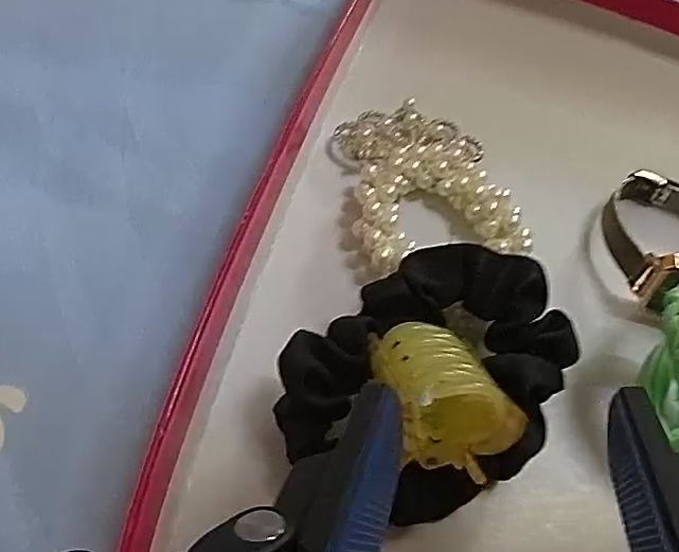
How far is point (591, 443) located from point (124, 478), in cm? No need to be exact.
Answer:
13 cm
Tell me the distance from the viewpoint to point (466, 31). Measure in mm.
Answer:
264 mm
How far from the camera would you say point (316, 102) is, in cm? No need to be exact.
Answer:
22 cm
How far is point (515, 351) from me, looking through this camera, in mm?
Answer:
172 mm
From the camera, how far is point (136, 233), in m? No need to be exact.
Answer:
0.20 m
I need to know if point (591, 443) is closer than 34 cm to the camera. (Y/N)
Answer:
Y
